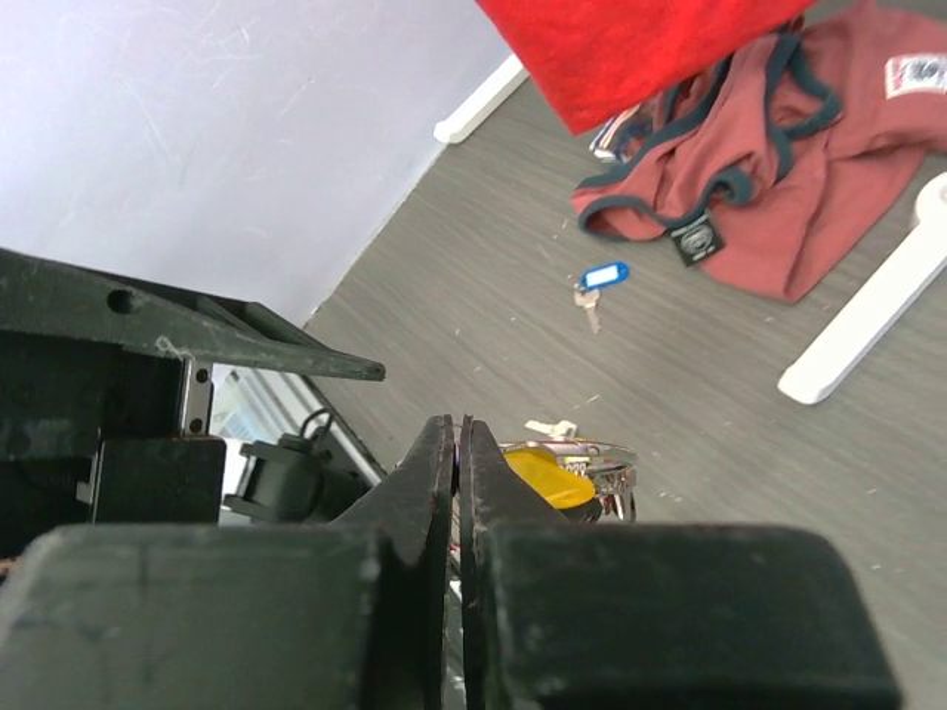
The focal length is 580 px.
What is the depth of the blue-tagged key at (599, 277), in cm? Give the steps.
Actual size ~ 4.9 cm
Opposite edges: (581, 283), (629, 269)
Apparent size = sqrt((629 - 581)**2 + (283 - 269)**2) = 50 px
Distance from the camera = focal length * actual size / apparent size = 580 * 4.9 / 50 = 56.8 cm
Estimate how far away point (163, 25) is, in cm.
58.1
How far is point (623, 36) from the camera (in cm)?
42.0
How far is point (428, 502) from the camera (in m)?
0.089
